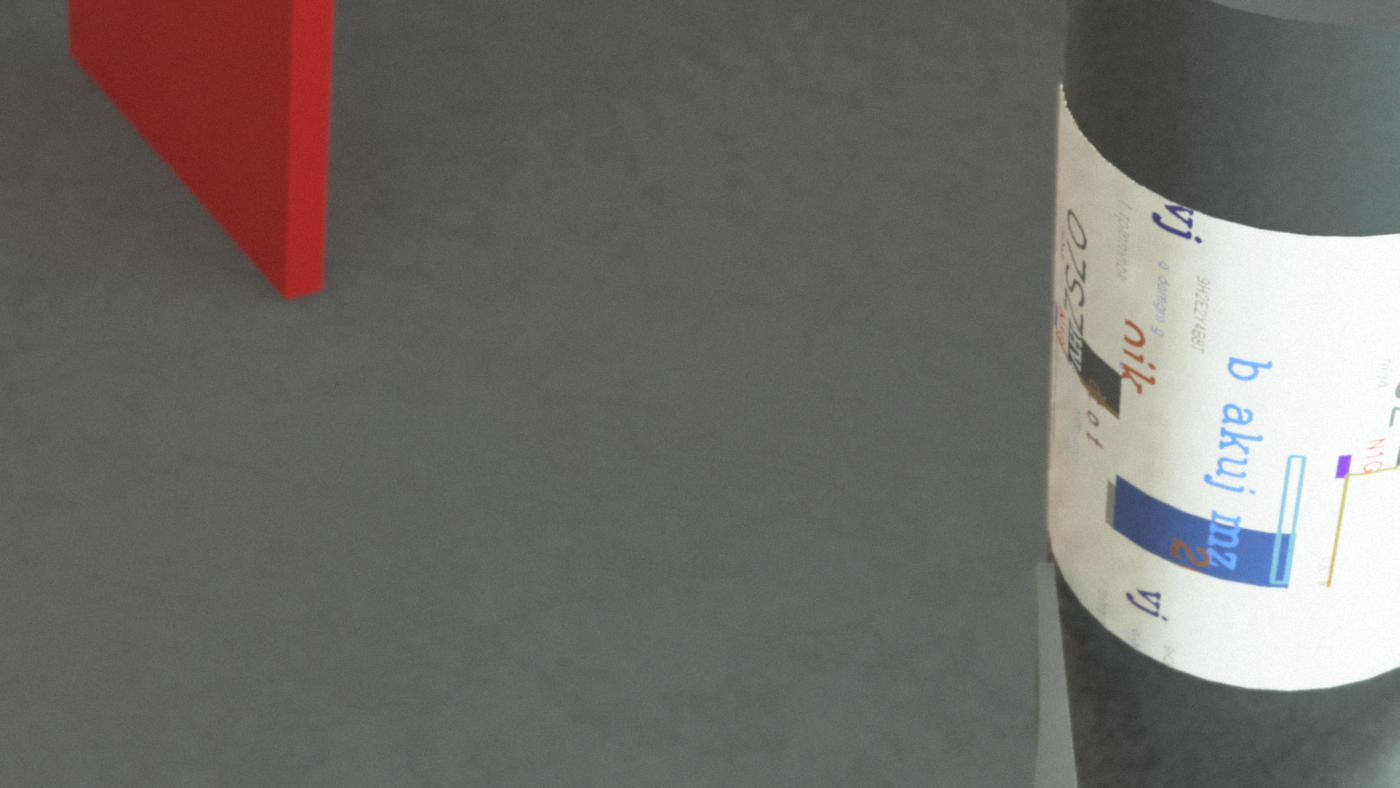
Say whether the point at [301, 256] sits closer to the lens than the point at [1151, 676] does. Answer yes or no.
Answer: No.
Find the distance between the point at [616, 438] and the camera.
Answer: 1.87 m from the camera.
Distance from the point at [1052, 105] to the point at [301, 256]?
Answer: roughly 0.96 m
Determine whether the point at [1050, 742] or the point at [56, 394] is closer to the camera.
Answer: The point at [1050, 742] is nearer.
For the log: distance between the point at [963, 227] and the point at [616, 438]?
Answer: Straight line: 0.54 m.
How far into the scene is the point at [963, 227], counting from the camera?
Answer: 2.23 m or so.
